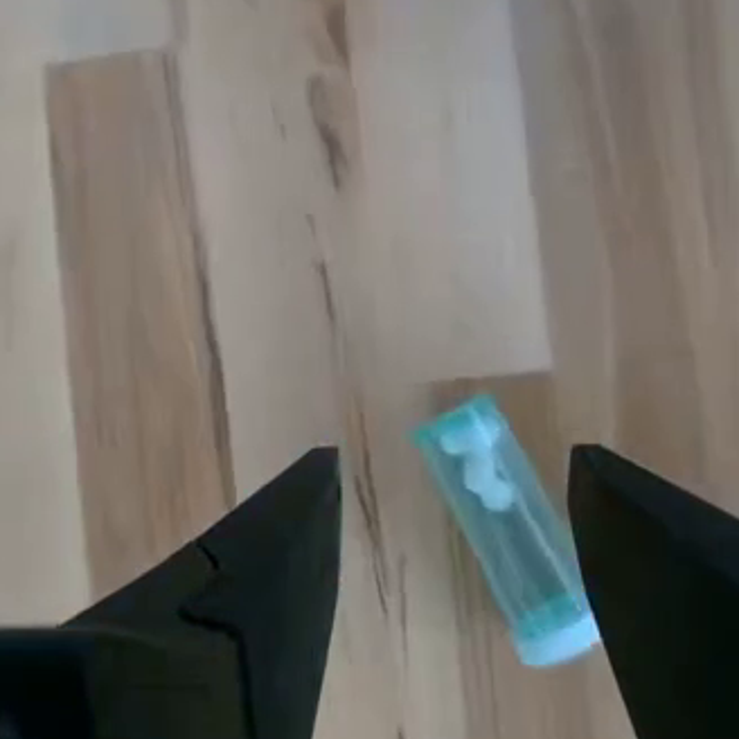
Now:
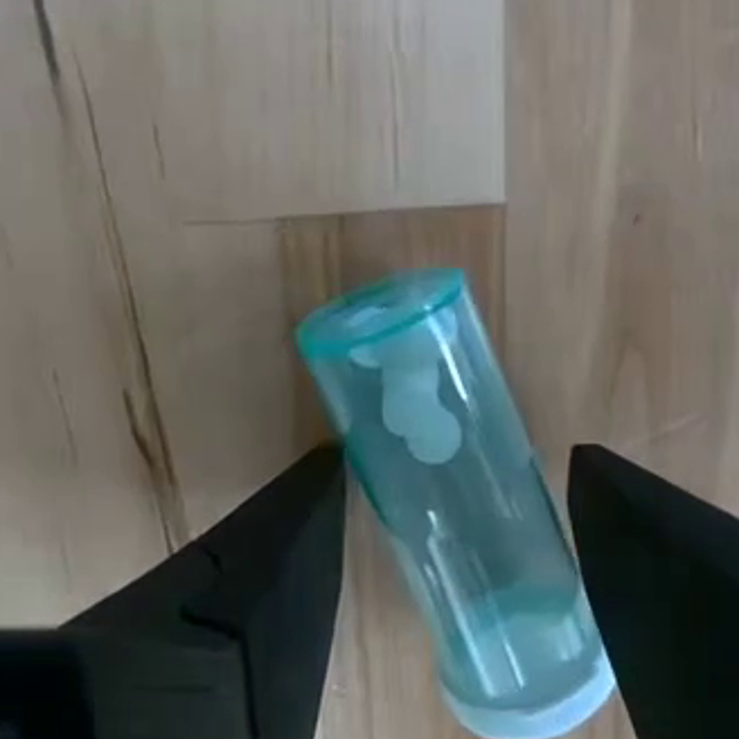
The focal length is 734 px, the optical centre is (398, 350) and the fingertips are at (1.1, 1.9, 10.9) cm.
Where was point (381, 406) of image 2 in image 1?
[463, 477]
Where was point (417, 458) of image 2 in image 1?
[486, 507]
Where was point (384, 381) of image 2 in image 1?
[462, 462]
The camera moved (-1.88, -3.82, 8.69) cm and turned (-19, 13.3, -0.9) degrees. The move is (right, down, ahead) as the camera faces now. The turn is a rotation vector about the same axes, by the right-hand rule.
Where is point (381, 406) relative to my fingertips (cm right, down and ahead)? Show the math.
Match in image 1: (463, 477)
Lens distortion: small
Without the rotation = (463, 477) rotated by (19, -13.3, 0.9) degrees = (290, 230)
Disparity in y = 230 - 406 = -176 px
Pixels from centre = 230 - 350 = -120 px
Depth = (focal length · move down - pixels from centre · move ahead) / disparity = (734 · (-3.82) - (-120) · 8.69) / (-176) = (-2803.88 - (-1042.8)) / (-176) = -1761.08 / (-176) = 10.0 cm
Right of the camera = (x - centre x) · depth / focal length = (381 - 398) · 10.0 / 734 = -0.2 cm
Down from the camera = (y - centre y) · depth / focal length = (406 - 350) · 10.0 / 734 = 0.8 cm
Offset = (right, down, depth) - fingertips = (-0.2, 0.8, 10.0) - (1.1, 1.9, 10.9) = (-1.3, -1.1, -0.9) cm
Would the fingertips close on that exact spot? maybe
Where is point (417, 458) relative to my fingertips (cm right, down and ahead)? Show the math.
Match in image 1: (486, 507)
Lens distortion: small
Without the rotation = (486, 507) rotated by (19, -13.3, 0.9) degrees = (313, 260)
Disparity in y = 260 - 458 = -198 px
Pixels from centre = 260 - 350 = -90 px
Depth = (focal length · move down - pixels from centre · move ahead) / disparity = (734 · (-3.82) - (-90) · 8.69) / (-198) = (-2803.88 - (-782.1)) / (-198) = -2021.78 / (-198) = 10.2 cm
Right of the camera = (x - centre x) · depth / focal length = (417 - 398) · 10.2 / 734 = 0.3 cm
Down from the camera = (y - centre y) · depth / focal length = (458 - 350) · 10.2 / 734 = 1.5 cm
Offset = (right, down, depth) - fingertips = (0.3, 1.5, 10.2) - (1.1, 1.9, 10.9) = (-0.8, -0.4, -0.7) cm
Would the fingertips close on that exact spot? yes
